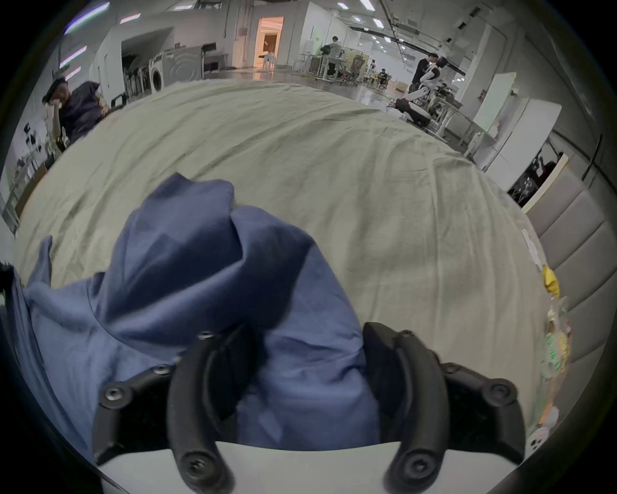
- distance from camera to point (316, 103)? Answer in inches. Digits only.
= 13.6
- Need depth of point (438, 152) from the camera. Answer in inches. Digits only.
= 13.3
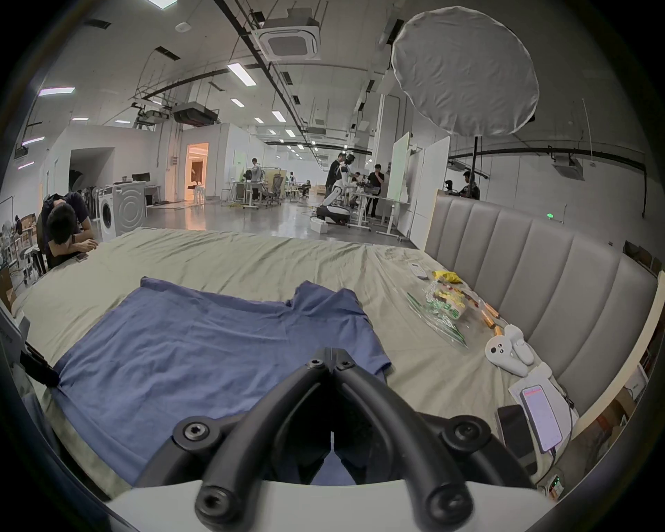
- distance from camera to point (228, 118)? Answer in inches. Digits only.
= 214.9
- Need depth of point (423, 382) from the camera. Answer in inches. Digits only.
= 11.3
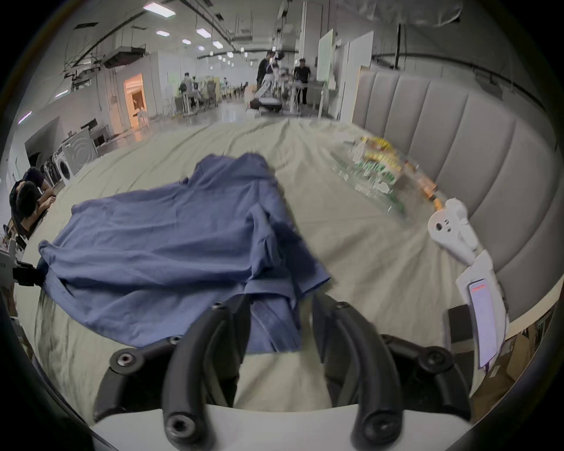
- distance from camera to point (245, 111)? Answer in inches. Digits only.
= 133.0
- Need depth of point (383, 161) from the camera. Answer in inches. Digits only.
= 11.9
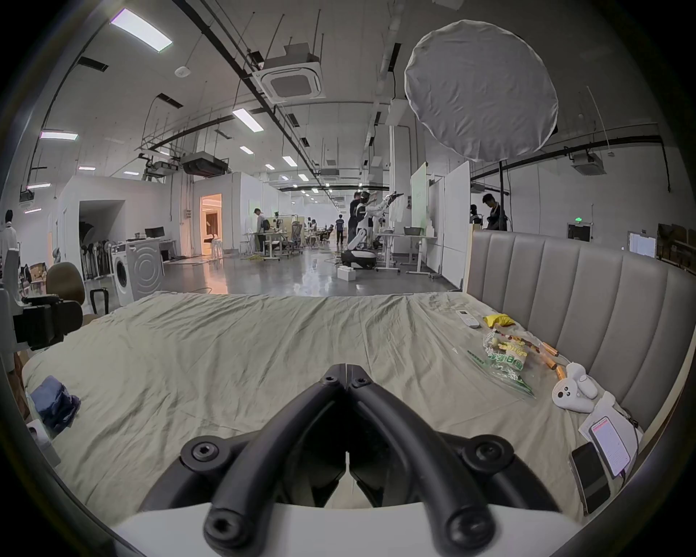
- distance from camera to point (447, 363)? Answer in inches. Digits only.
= 18.4
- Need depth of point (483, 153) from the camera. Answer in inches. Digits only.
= 33.7
